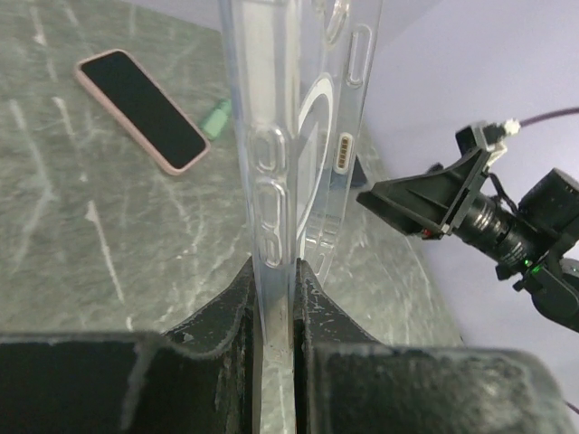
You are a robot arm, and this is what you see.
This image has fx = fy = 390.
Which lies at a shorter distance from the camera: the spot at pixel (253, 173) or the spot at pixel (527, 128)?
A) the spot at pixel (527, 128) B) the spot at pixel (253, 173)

B) the spot at pixel (253, 173)

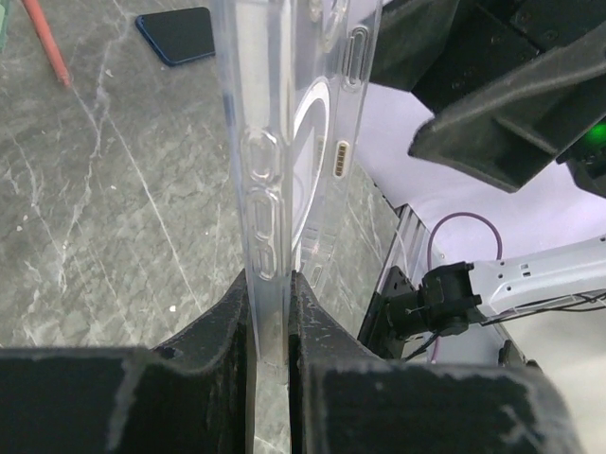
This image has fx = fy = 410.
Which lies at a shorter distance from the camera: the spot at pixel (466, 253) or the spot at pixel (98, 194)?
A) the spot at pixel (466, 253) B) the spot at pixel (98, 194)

B) the spot at pixel (98, 194)

